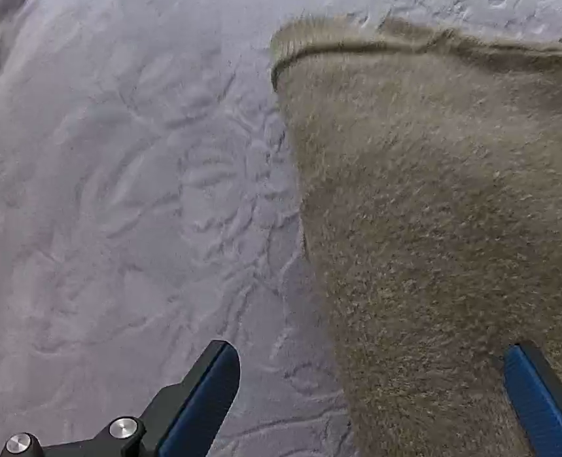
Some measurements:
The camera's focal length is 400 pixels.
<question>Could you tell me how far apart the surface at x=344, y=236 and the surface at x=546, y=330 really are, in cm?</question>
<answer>6.6 centimetres.</answer>
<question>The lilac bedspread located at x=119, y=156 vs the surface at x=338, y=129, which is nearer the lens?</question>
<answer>The surface at x=338, y=129.</answer>
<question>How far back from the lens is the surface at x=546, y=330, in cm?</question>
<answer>9.3 centimetres.</answer>
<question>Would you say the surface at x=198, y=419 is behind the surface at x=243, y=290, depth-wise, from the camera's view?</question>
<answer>Nope.</answer>
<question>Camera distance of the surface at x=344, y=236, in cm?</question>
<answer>11.7 centimetres.</answer>
